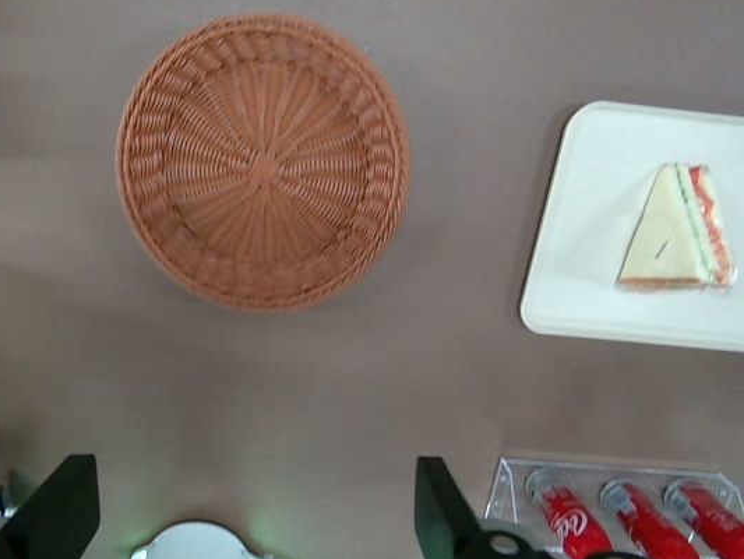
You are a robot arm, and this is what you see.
Planning a pinch grasp on the basket located at (264, 150): how wide is it (cm)? Just the number. -> 28.8
how far between the basket located at (264, 150) and the sandwich located at (677, 248)
(Unit: cm) Just the number. -> 45.1
